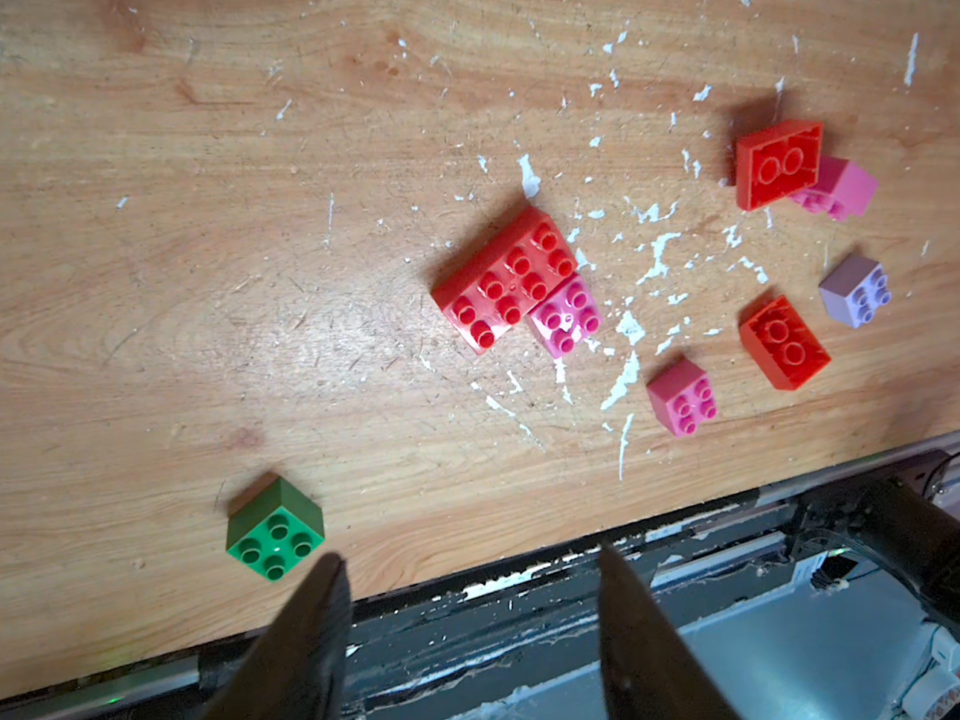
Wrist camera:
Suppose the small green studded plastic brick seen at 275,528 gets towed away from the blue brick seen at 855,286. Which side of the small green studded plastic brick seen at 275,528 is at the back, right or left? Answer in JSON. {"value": "right"}
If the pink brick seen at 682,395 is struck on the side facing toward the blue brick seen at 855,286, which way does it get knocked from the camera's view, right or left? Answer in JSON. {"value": "left"}
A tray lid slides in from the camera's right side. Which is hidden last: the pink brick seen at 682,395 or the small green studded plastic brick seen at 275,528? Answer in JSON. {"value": "the small green studded plastic brick"}
